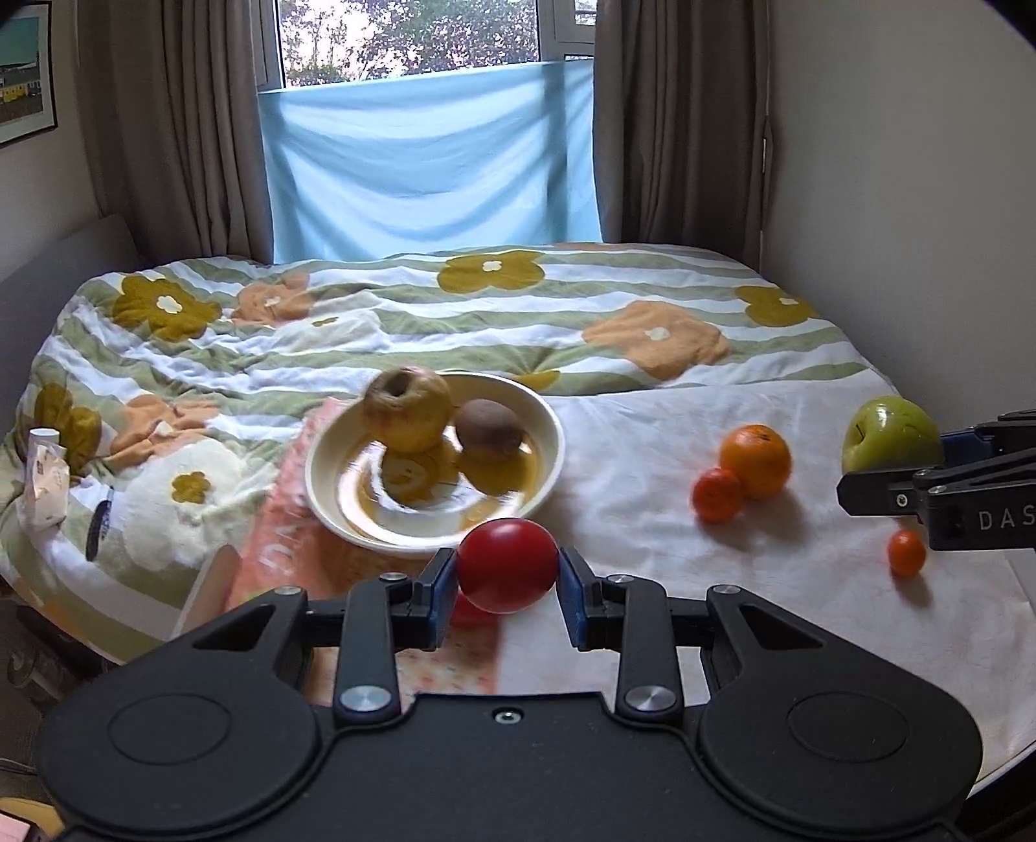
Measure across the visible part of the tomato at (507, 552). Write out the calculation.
True span ~ 2.8 cm
Opposite edges: (507, 518), (507, 613)
Apparent span = 613 - 518 = 95 px
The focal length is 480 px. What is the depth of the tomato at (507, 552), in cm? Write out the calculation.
Depth = focal length * true span / apparent span = 480 * 2.8 / 95 = 14.1 cm
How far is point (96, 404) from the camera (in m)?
0.72
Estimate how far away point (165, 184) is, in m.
1.09
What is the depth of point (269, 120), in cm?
117.8
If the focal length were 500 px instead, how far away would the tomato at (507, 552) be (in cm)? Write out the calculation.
Depth = focal length * true span / apparent span = 500 * 2.8 / 95 = 14.7 cm
